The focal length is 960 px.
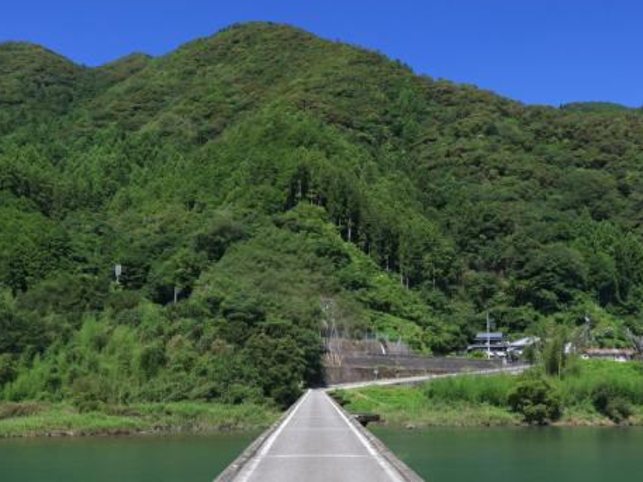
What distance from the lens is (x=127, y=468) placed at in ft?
92.0

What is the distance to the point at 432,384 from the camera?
49.5 metres

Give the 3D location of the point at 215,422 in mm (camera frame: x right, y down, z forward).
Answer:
(-4557, 7853, 41419)

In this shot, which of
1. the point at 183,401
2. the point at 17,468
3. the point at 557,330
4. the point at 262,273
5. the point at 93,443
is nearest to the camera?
the point at 17,468

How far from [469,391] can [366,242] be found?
3225 cm

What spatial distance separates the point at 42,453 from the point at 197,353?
14.4 m

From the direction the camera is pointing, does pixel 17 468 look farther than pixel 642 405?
No

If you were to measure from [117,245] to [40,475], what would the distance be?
52.4 meters

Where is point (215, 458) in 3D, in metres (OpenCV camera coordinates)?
(-3.32, 6.88, 30.20)

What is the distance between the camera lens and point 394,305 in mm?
70400

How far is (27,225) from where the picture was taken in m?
72.7

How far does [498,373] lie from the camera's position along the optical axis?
51.4m

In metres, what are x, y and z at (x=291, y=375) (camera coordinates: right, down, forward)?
(-1.46, 6.71, 47.52)

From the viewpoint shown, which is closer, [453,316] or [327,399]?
[327,399]

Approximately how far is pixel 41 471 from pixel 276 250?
4349cm

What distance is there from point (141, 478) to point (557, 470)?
477 inches

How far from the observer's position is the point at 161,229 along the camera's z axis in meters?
79.1

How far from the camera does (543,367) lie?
1969 inches

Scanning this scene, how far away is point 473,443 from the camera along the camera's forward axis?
3705 cm

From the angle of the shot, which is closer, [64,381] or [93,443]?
[93,443]

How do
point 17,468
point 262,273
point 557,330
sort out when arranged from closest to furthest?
point 17,468, point 557,330, point 262,273

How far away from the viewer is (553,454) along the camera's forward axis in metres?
33.0

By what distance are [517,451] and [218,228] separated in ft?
138
